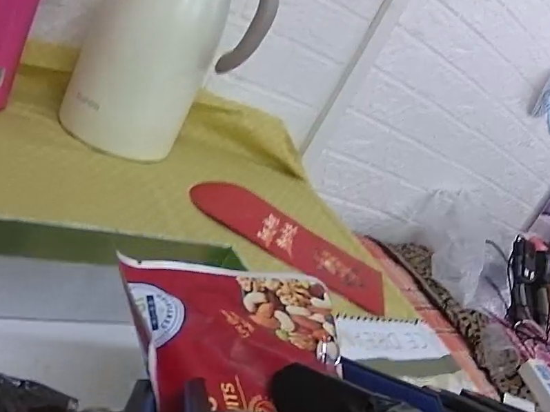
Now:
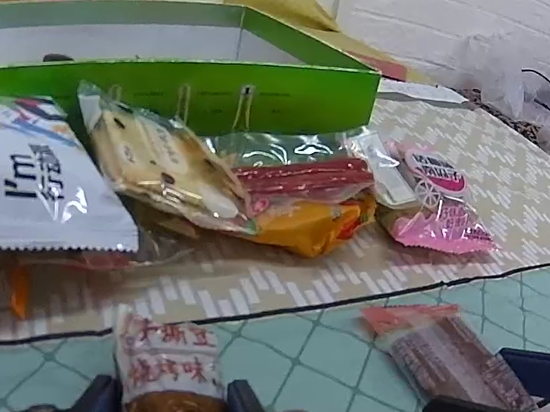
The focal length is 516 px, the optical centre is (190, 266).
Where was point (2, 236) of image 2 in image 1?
out of view
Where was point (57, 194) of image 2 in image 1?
out of view
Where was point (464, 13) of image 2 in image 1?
[439, 166]
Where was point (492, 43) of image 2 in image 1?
[457, 204]
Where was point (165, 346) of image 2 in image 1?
out of view
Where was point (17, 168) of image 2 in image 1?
out of view
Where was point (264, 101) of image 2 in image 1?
out of view
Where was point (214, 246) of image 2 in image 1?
out of view
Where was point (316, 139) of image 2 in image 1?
out of view
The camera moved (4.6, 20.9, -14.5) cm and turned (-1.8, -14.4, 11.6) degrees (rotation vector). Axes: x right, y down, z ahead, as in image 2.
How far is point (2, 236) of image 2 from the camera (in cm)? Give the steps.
In image 1: out of view, so can't triangulate
Depth ≈ 15.1 cm
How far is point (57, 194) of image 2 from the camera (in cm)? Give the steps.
In image 1: out of view, so can't triangulate
Depth ≈ 17.0 cm
